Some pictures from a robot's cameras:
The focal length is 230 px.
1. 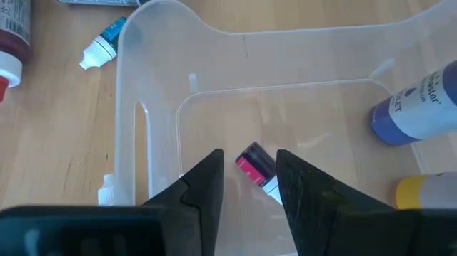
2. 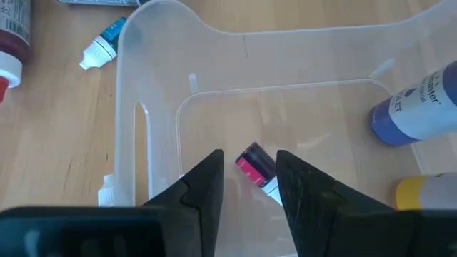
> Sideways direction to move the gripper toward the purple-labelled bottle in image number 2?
right
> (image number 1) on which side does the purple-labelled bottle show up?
right
